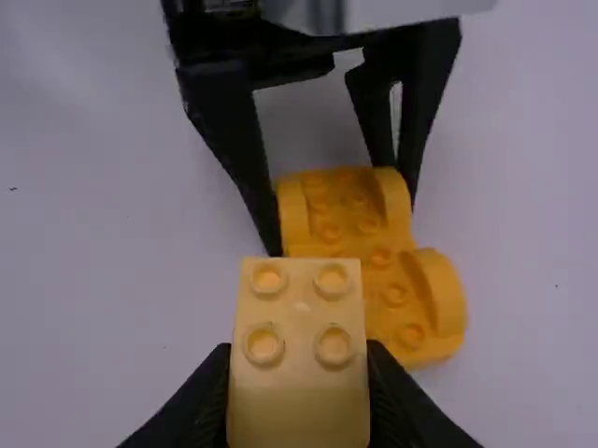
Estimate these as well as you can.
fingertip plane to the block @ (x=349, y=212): 0.076 metres
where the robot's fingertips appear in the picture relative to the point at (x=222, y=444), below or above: above
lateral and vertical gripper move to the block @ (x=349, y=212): right by 0.020 metres and up by 0.010 metres
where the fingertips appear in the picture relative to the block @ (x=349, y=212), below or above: below
